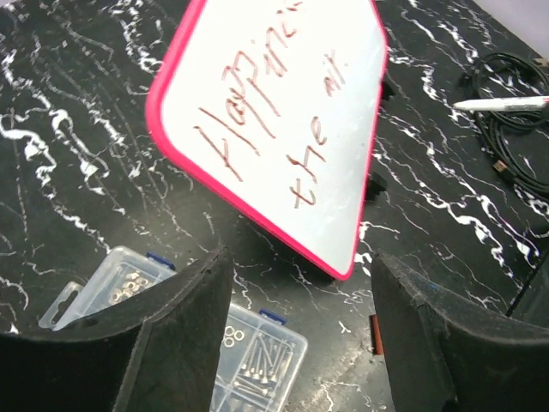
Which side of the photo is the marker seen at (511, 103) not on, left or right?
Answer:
Left.
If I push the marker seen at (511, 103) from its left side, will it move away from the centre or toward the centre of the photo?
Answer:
Away from the centre.
